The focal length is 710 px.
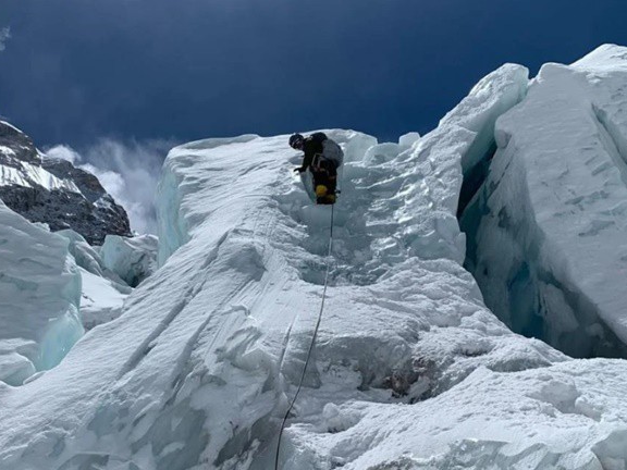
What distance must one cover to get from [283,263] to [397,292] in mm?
1176

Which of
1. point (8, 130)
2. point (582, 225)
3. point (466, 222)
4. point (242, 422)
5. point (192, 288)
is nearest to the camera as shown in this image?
point (242, 422)

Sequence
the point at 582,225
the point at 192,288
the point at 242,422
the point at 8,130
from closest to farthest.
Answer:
the point at 242,422 → the point at 192,288 → the point at 582,225 → the point at 8,130

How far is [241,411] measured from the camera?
4.90 meters

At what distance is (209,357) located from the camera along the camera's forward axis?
5.38 m

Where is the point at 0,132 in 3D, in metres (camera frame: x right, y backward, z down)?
(-33.51, -76.47, -11.01)

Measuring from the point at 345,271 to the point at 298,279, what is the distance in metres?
0.70

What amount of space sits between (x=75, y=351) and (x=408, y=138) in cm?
640

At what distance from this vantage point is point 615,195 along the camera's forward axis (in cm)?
811

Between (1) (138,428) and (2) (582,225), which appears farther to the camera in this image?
(2) (582,225)

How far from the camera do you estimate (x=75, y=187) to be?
74.9m

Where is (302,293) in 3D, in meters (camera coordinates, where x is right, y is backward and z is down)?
(-0.10, -6.50, 0.53)

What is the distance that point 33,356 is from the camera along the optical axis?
24.0ft

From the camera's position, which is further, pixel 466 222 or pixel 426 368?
pixel 466 222

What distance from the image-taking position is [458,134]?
973cm

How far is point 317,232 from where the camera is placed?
8.16 m

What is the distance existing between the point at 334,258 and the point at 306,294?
120 cm

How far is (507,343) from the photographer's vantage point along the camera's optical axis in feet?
18.5

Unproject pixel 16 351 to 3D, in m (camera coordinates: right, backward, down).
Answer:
(-2.98, -7.17, 1.18)

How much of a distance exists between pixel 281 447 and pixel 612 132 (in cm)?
668

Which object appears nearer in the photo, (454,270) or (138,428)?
(138,428)

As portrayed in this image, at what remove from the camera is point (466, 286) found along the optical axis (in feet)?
22.6

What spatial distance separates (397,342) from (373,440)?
1304 millimetres
